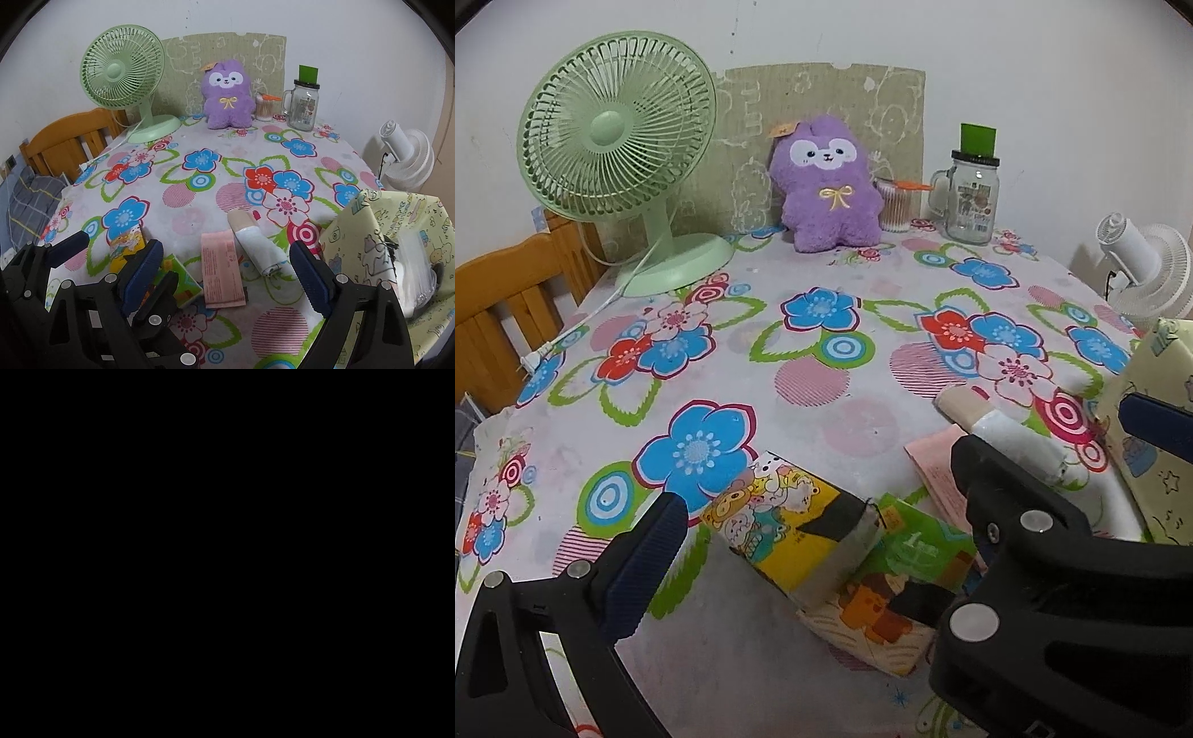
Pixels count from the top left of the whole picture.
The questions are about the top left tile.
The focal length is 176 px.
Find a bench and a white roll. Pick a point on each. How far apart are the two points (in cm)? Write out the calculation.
Bench: at (199, 224), depth ≈ 22.4 cm
White roll: at (256, 244), depth ≈ 18.0 cm
Offset across the image ≈ 6.8 cm
Depth offset = 22.4 - 18.0 = 4.4 cm
Total distance = √(offset across the image² + depth offset²) = √(6.8² + 4.4²) = 8.1 cm
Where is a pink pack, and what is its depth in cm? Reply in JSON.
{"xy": [222, 272], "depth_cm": 16.7}
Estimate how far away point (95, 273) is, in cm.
16.5
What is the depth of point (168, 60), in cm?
41.0
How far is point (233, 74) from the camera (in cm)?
39.4
